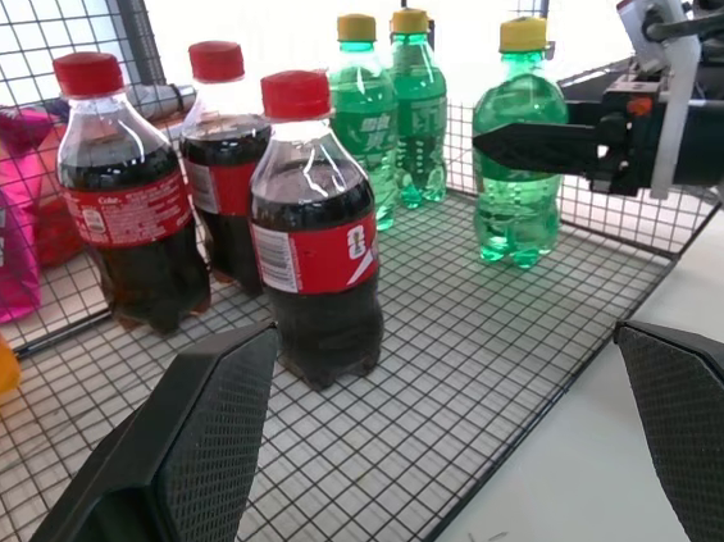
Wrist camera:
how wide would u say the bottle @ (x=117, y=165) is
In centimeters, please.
That'd be about 6.0 centimeters.

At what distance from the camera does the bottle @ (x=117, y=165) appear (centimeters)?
The bottle @ (x=117, y=165) sits about 25.4 centimeters away.

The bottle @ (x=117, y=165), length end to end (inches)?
It's 6.2 inches long.

